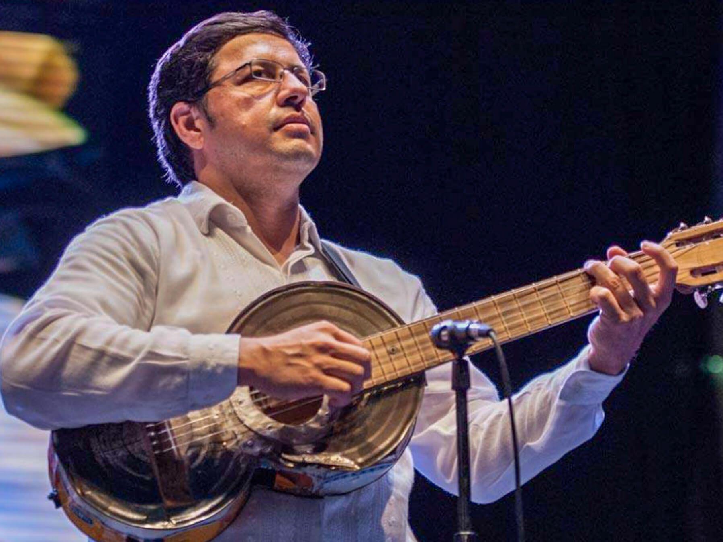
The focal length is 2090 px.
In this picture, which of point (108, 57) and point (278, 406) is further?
point (108, 57)

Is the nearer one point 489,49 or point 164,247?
point 164,247

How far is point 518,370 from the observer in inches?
338

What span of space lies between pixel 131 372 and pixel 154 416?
4.8 inches

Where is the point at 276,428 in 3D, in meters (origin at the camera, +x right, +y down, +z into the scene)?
(-0.19, 0.35, 4.67)

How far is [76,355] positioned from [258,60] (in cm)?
196

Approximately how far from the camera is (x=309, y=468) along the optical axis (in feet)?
15.2

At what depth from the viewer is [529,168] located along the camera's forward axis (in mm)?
8794

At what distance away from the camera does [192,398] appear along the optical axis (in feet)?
14.4

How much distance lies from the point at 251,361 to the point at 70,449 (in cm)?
45

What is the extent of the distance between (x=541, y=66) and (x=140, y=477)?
467 centimetres

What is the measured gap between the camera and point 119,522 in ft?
14.7

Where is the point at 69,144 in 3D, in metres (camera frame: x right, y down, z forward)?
(-1.11, -0.48, 7.96)

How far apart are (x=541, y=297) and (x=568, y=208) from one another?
3.57 metres

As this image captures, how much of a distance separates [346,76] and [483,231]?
33.9 inches

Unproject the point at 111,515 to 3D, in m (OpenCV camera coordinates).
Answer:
(-0.53, 0.52, 4.45)

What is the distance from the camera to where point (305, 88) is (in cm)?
612

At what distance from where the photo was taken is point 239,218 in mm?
5665

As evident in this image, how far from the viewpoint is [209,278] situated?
5291 mm

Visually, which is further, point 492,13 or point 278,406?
point 492,13

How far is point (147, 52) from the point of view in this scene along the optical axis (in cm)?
827
